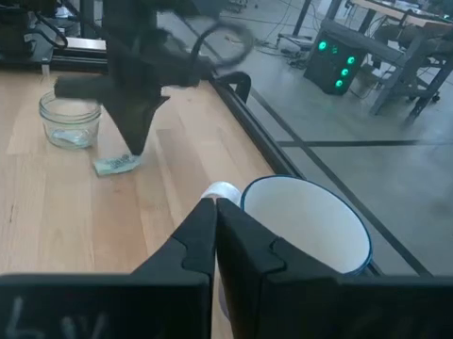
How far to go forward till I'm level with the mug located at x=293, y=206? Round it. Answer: 11 centimetres
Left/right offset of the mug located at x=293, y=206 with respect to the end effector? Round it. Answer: 7 centimetres right
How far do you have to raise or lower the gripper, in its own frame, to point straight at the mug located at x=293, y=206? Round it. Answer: 5 centimetres down
